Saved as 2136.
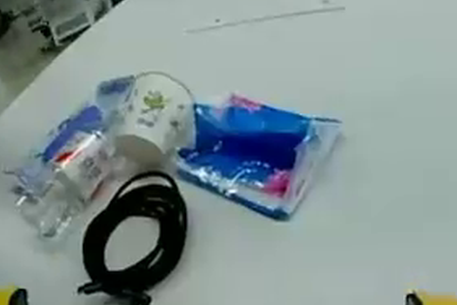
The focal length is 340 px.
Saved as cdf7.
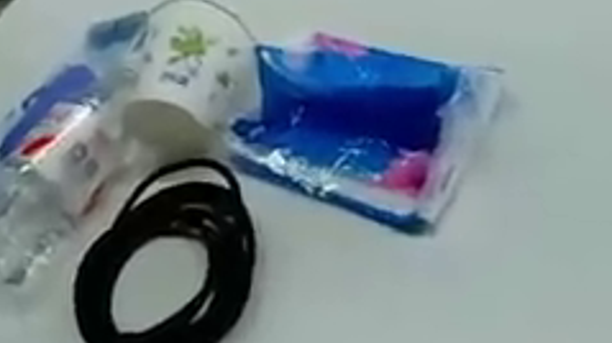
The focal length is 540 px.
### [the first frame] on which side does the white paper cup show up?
left

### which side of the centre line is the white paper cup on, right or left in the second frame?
left

